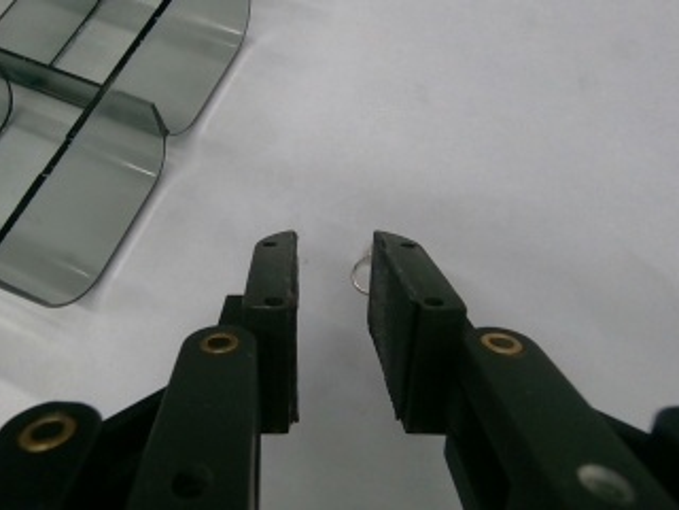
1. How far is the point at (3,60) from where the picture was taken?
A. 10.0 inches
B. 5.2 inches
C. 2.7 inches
B
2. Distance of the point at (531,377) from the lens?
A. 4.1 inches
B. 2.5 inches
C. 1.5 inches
B
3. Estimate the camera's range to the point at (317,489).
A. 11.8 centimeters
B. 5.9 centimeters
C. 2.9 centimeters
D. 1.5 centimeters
A
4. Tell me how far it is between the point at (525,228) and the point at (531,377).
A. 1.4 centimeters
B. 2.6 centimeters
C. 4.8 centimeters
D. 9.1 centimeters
D
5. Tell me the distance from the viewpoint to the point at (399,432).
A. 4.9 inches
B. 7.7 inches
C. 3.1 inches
A
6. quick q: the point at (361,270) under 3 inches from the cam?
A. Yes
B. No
B
